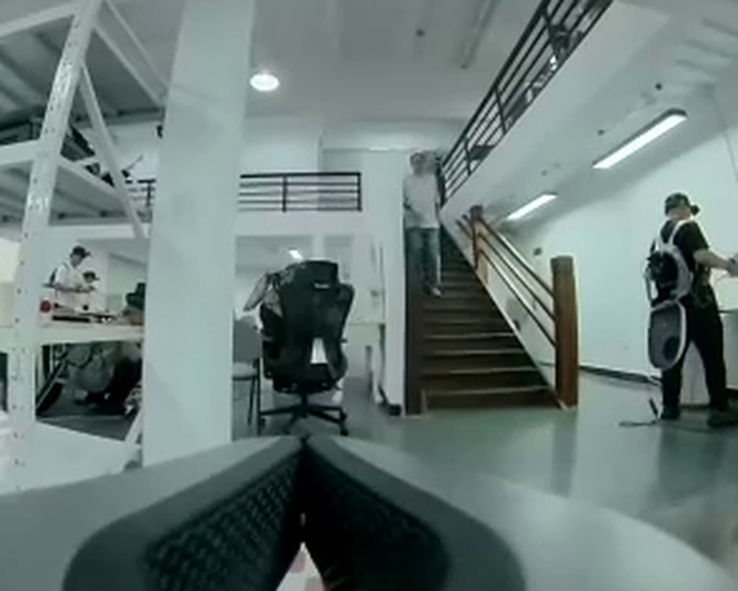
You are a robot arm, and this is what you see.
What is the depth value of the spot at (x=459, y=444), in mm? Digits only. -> 2317
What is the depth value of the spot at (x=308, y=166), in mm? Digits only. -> 7051
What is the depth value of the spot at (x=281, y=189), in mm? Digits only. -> 6846
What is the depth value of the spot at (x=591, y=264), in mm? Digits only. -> 4453
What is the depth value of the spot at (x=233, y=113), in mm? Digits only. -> 1200
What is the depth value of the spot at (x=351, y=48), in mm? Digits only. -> 5930
